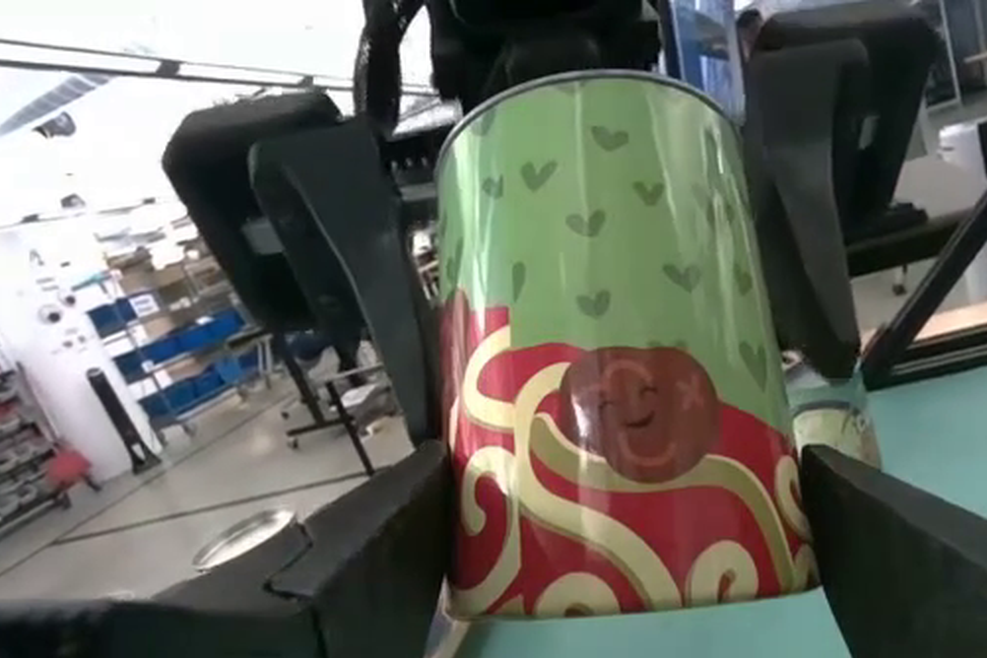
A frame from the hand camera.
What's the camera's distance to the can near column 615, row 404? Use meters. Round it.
approx. 0.09 m
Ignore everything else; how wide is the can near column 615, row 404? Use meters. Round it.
approx. 0.05 m
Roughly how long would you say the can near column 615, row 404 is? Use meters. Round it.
approx. 0.08 m
